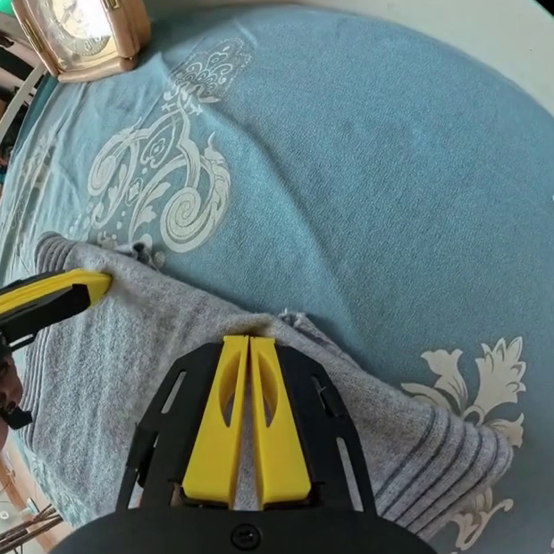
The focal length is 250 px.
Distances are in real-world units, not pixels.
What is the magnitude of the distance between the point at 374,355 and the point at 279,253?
0.109 metres

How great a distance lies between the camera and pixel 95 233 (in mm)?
278

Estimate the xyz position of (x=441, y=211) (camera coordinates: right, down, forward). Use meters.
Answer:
(0.130, -0.059, 0.178)

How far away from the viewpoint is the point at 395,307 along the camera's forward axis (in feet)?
0.583

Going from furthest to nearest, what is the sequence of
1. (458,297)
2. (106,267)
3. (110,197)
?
(110,197), (106,267), (458,297)

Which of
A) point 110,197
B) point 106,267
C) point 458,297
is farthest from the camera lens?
point 110,197

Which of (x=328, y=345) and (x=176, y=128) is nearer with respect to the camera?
(x=328, y=345)

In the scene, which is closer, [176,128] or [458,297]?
[458,297]

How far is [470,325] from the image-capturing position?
6.30 inches

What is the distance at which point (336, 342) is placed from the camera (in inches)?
7.20

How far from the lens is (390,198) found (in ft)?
0.623

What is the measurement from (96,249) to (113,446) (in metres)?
0.219

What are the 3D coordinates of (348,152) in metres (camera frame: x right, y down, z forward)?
(0.062, -0.108, 0.203)

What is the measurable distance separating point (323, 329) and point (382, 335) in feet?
0.149

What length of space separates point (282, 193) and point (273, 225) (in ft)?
0.096

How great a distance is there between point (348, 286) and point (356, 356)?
5.3 centimetres

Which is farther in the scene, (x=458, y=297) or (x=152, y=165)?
(x=152, y=165)

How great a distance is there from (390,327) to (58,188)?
520 mm

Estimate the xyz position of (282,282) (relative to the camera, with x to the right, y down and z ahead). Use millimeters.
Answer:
(5, 4, 202)

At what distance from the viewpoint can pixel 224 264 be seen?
0.218 meters

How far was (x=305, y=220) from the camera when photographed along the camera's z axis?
0.204 m

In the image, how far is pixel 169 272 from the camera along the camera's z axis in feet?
0.767

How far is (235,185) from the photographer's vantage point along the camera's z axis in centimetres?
22.6
